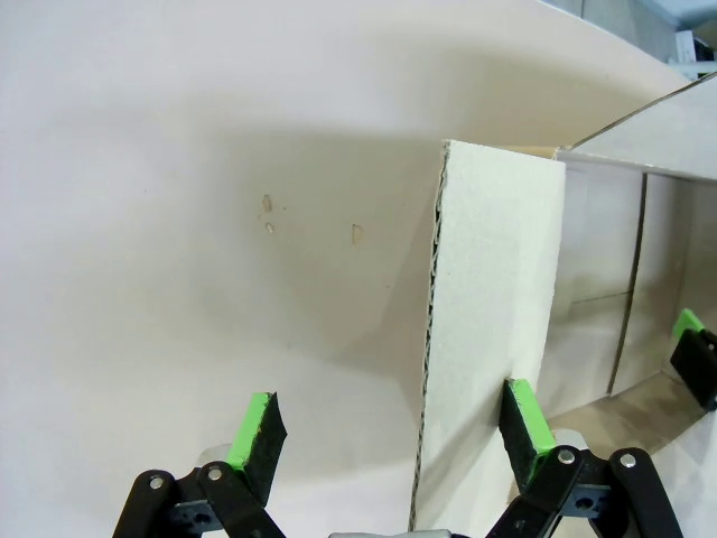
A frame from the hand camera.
Q: Between the point at (361, 434) and the point at (564, 369), how far is it? In millimetres, please. Leave out the unit.
A: 202
Q: Between the point at (295, 170) and the point at (322, 207), how far is it? In millimetres, please. Leave out the unit.
A: 28
Q: Between the point at (167, 155) and the point at (335, 260), how far is it? In millimetres, please. Leave out the unit.
A: 122
Q: I want the one farther from the camera, the point at (361, 434) or the point at (167, 155).
A: point at (361, 434)
Q: camera to the point at (564, 369) distance pls
In millimetres, please. Leave out the unit.
A: 346
